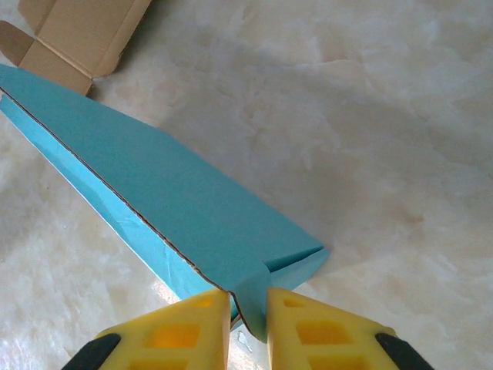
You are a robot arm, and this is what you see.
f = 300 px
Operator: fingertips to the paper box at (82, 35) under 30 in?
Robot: yes
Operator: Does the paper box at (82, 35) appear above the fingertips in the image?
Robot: yes
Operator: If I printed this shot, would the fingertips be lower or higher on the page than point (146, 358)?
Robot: higher
